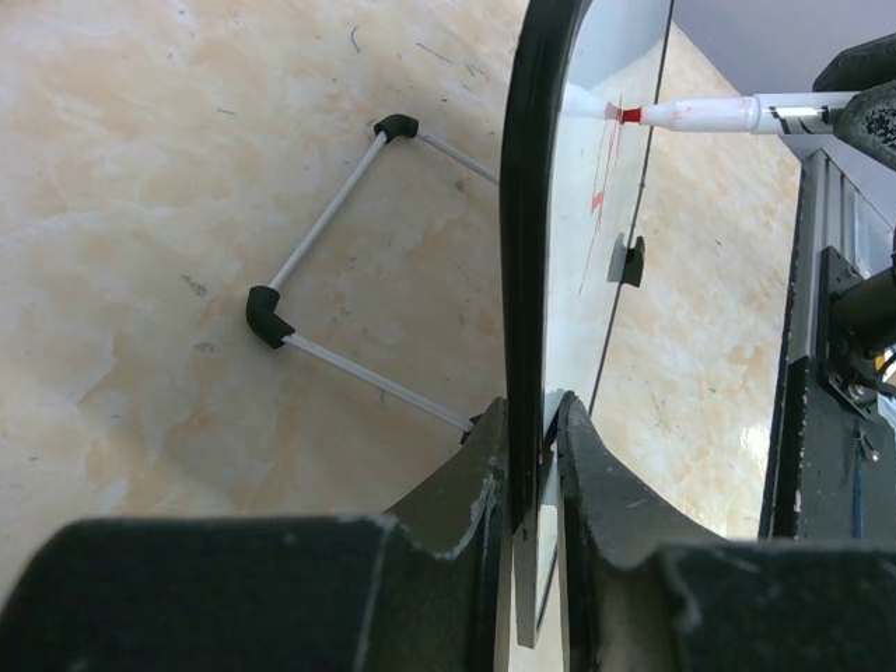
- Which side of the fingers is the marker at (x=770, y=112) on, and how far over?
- 5.8 centimeters right
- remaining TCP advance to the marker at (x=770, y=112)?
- 5.7 centimeters
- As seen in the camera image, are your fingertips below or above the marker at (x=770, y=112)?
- below
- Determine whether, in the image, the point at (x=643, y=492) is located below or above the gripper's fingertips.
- below
